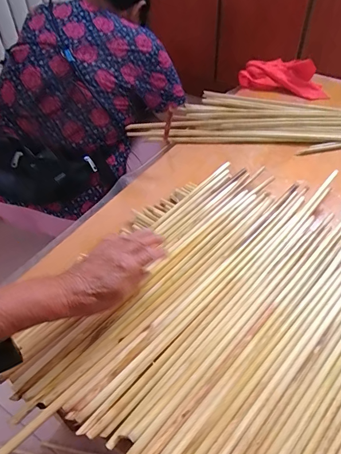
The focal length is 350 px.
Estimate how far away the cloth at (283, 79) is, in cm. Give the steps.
Opposite edges: (239, 85), (320, 85)
Real size ~ 21.8 cm
Size in pixels = 320 - 239 = 81 px
Depth = focal length * real size / size in pixels = 350 * 21.8 / 81 = 94.2 cm
